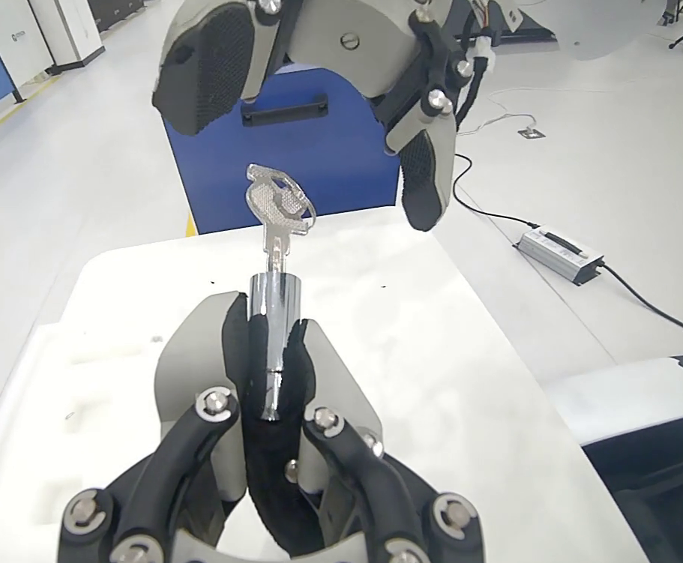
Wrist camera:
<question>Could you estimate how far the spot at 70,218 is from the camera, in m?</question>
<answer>The camera is 1.828 metres from the spot at 70,218.</answer>
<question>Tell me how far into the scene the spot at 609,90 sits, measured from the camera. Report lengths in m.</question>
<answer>Roughly 3.030 metres.</answer>
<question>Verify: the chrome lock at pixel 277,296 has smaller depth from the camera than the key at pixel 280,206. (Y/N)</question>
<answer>Y.</answer>
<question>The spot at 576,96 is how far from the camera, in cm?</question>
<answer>Maybe 291.1 centimetres.</answer>
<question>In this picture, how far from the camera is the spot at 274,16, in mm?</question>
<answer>The depth is 139 millimetres.</answer>
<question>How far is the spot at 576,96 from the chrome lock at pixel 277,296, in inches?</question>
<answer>Roughly 138.1 inches in a straight line.</answer>
